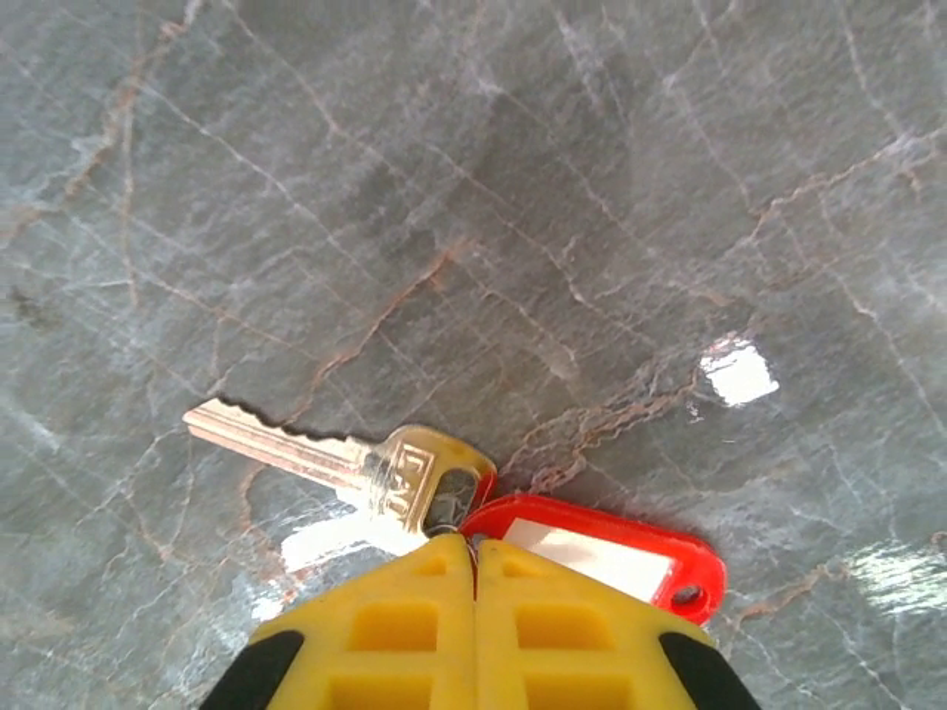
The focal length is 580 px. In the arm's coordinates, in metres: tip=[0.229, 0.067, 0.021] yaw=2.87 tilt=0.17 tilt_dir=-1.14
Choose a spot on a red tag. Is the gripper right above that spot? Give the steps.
Red tag: pixel (607, 555)
Where the gripper would land: (486, 540)
Gap right in the image ≈ 0.021 m
Gap up in the image ≈ -0.001 m
Image right, in the arm's axes = (cos(yaw), sin(yaw)) = (cos(2.87), sin(2.87)) = (-0.963, 0.268)
Image up, in the arm's axes = (-sin(yaw), cos(yaw)) = (-0.268, -0.963)
Move = gap right × image right + gap up × image up = 0.021 × (-0.963, 0.268) + (-0.001) × (-0.268, -0.963) = (-0.020, 0.007) m
New position = tip + move = (0.229, 0.067) + (-0.020, 0.007) = (0.209, 0.074) m
Distance to move = √((-0.020)² + 0.007²) = 0.021 m
Lined up (within 0.02 m)? 0.021 ≥ 0.02, so no
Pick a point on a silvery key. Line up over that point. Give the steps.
Silvery key: pixel (329, 454)
Where the gripper would land: (486, 540)
Gap right in the image ≈ -0.027 m
Gap up in the image ≈ 0.014 m
Image right, in the arm's axes = (cos(yaw), sin(yaw)) = (cos(2.87), sin(2.87)) = (-0.963, 0.268)
Image up, in the arm's axes = (-sin(yaw), cos(yaw)) = (-0.268, -0.963)
Move = gap right × image right + gap up × image up = -0.027 × (-0.963, 0.268) + 0.014 × (-0.268, -0.963) = (0.022, -0.021) m
New position = tip + move = (0.229, 0.067) + (0.022, -0.021) = (0.251, 0.046) m
Distance to move = √(0.022² + (-0.021)²) = 0.030 m
Lined up before the move (within 0.02 m)? 0.030 ≥ 0.02, so no
